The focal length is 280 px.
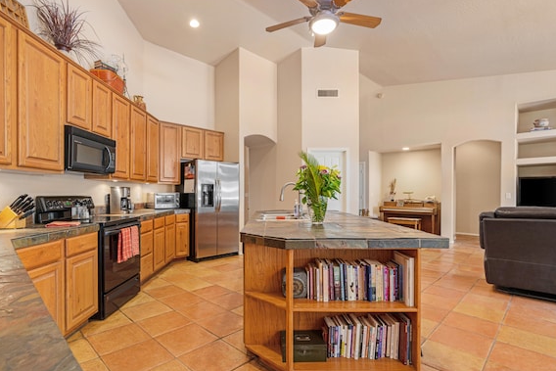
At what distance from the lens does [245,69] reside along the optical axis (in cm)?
537

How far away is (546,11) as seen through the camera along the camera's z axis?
13.7ft

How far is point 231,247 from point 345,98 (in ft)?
11.8

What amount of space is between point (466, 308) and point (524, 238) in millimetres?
1045

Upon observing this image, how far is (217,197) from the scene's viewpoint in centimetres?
484

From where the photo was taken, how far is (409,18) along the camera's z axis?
443cm

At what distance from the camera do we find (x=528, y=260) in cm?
312

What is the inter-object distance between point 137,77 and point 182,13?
1.26m

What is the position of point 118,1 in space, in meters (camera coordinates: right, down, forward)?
(-2.30, -2.65, 3.98)

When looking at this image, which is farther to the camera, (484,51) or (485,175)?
(485,175)

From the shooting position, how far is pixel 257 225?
2.23 meters

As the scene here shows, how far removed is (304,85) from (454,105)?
12.0 feet

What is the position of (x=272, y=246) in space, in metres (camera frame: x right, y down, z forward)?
(-0.03, 0.36, 1.65)

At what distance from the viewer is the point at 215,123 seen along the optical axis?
18.8 ft

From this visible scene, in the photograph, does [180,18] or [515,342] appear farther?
[180,18]

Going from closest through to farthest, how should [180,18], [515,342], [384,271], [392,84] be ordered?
[384,271], [515,342], [180,18], [392,84]

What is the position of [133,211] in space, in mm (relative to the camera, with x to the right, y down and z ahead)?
(-2055, 378, 3870)

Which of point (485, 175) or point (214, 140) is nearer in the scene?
point (214, 140)

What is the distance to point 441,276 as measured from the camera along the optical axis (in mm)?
3971

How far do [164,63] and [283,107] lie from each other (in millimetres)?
2400

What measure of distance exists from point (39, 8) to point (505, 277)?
5.56 m

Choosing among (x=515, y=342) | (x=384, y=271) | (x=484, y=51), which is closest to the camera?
(x=384, y=271)

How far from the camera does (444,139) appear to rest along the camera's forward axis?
6621 mm
